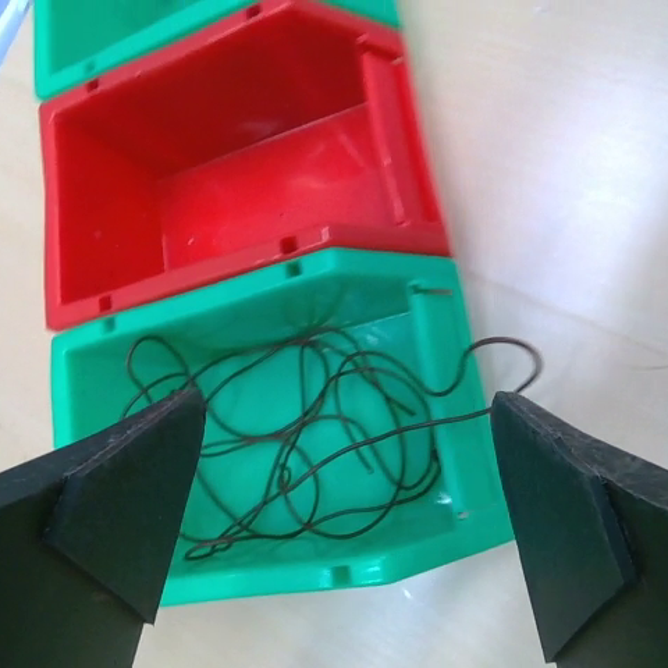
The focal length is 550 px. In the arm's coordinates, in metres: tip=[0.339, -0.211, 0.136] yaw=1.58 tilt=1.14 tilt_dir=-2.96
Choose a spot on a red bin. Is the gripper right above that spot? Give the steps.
Red bin: pixel (253, 145)
Spot straight below the gripper: (419, 421)
Error right in the image ≈ -0.103 m
Error up in the image ≈ 0.163 m
Image right, in the arm's axes = (cos(yaw), sin(yaw)) = (cos(1.58), sin(1.58)) = (-0.009, 1.000)
Image up, in the arm's axes = (-sin(yaw), cos(yaw)) = (-1.000, -0.009)
Move = error right · image right + error up · image up = -0.103 · (-0.009, 1.000) + 0.163 · (-1.000, -0.009) = (-0.162, -0.104) m
New position = tip + move = (0.339, -0.211) + (-0.162, -0.104) = (0.177, -0.315) m
Length of the move = √((-0.162)² + (-0.104)²) = 0.193 m
Lined up (within 0.02 m)? 0.193 ≥ 0.02, so no
